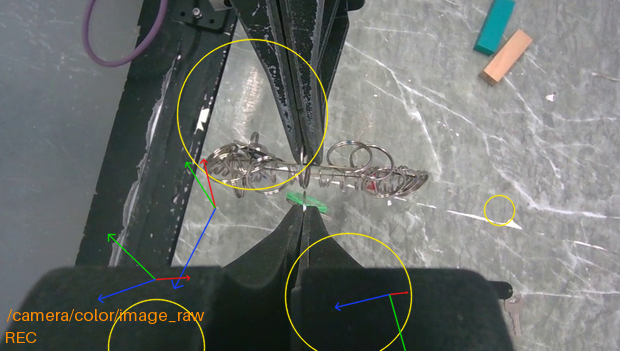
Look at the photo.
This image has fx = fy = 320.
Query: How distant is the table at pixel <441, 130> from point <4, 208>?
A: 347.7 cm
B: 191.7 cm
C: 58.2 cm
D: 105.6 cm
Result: C
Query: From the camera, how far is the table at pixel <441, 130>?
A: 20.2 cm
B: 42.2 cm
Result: B
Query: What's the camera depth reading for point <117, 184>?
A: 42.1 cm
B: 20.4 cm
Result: A
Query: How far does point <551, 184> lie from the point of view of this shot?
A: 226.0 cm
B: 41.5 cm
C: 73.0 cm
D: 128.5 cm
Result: B
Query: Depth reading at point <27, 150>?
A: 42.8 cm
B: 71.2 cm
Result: A
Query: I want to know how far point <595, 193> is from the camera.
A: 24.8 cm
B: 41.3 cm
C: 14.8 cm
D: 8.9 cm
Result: B
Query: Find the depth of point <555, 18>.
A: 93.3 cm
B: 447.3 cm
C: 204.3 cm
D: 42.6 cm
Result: D
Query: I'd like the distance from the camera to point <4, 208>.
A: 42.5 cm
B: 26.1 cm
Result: A
